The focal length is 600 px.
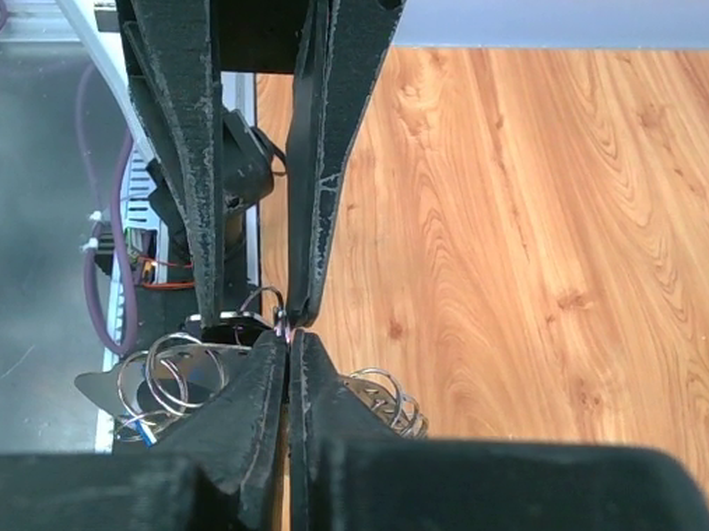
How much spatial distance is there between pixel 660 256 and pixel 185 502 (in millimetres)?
648

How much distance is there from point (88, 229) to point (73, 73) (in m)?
0.201

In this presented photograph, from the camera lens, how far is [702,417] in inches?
21.02

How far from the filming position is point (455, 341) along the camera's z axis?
0.533m

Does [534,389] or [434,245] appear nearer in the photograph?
[534,389]

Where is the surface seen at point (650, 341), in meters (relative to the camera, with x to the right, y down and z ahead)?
(0.260, 0.068, 0.562)

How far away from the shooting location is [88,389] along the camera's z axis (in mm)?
452

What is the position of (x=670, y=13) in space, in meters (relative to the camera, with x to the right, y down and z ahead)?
(0.373, -0.300, 0.761)

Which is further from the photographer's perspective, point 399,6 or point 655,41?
point 655,41

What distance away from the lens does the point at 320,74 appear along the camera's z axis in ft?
0.427

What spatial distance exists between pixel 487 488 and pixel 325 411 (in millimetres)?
61

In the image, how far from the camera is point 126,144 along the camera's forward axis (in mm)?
569

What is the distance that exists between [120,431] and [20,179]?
269 mm

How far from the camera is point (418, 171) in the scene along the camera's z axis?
61.5 centimetres

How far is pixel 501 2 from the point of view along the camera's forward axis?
0.718 meters

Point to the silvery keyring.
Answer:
(112, 389)

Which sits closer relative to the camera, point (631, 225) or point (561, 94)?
point (631, 225)

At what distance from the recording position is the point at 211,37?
12.1 centimetres
